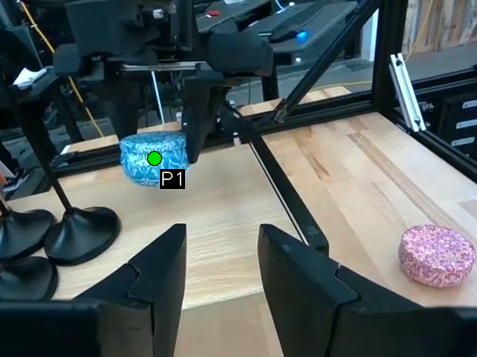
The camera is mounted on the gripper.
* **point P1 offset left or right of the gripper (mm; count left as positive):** +43
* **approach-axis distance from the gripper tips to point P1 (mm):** 174
